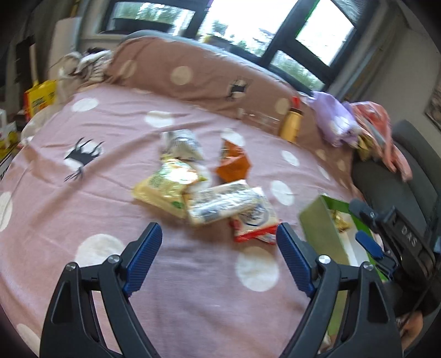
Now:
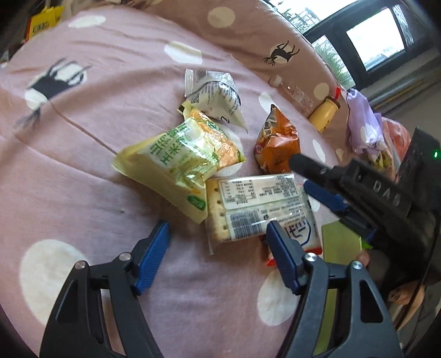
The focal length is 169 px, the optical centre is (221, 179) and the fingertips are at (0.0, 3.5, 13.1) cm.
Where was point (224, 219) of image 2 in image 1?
[196, 213]
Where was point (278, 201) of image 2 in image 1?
[231, 198]
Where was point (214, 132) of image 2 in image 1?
[182, 168]
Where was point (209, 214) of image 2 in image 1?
[186, 211]
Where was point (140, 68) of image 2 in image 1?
[133, 139]
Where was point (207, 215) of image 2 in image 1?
[185, 212]
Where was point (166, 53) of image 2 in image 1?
[147, 123]
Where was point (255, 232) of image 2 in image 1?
[217, 217]
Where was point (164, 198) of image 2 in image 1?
[161, 207]
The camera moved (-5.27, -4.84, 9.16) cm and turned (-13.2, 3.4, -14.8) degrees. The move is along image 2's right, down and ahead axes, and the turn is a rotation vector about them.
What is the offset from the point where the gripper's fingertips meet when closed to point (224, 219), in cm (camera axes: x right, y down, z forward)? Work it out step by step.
Same point in image 1: (196, 213)
Lens distortion: small
Corrected for the turn = (196, 213) rotated by (13.2, -3.4, 14.8) degrees = (183, 165)
Parallax in y = 165 - 219 = -54 px
Pixels from centre = 165 - 179 = -14 px
Depth = (focal length × move down - pixels from centre × move ahead) / parallax = (169 × (-4.84) - (-14) × 9.16) / (-54) = (-817.96 - (-128.24)) / (-54) = -689.72 / (-54) = 12.8 cm
Right of the camera = (x - centre x) × depth / focal length = (224 - 221) × 12.8 / 169 = 0.2 cm
Down from the camera = (y - centre y) × depth / focal length = (219 - 179) × 12.8 / 169 = 3.0 cm
From the fingertips = (right, down, depth) - fingertips = (0.2, 3.0, 12.8) - (0.0, 3.5, 13.1) = (0.2, -0.5, -0.3) cm
Between the fingers? yes
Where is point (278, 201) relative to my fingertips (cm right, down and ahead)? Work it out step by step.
Same point in image 1: (231, 198)
Lens distortion: small
Corrected for the turn = (231, 198) rotated by (13.2, -3.4, 14.8) degrees = (221, 160)
Parallax in x = 221 - 278 = -57 px
Pixels from centre = 221 - 221 = 0 px
Depth = (focal length × move right - pixels from centre × move ahead) / parallax = (169 × (-5.27) - 0 × 9.16) / (-57) = (-890.63 - 0) / (-57) = -890.63 / (-57) = 15.6 cm
Right of the camera ≈ 5.5 cm
Down from the camera ≈ 2.1 cm
From the fingertips = (right, down, depth) - fingertips = (5.5, 2.1, 15.6) - (0.0, 3.5, 13.1) = (5.5, -1.4, 2.5) cm
Between the fingers? no
